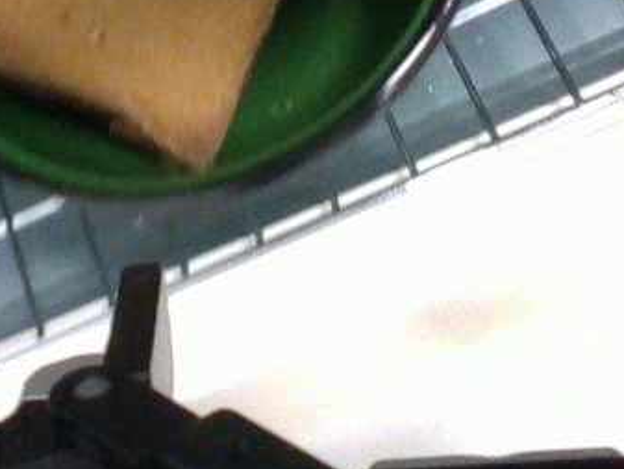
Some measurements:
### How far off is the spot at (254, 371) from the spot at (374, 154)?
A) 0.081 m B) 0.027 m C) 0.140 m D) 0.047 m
A

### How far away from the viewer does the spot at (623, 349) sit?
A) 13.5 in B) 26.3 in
A

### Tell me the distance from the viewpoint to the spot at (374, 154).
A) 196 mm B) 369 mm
B

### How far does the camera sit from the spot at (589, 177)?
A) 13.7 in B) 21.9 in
A

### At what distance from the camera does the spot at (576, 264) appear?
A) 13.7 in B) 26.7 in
A

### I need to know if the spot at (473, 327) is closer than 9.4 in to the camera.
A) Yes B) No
B

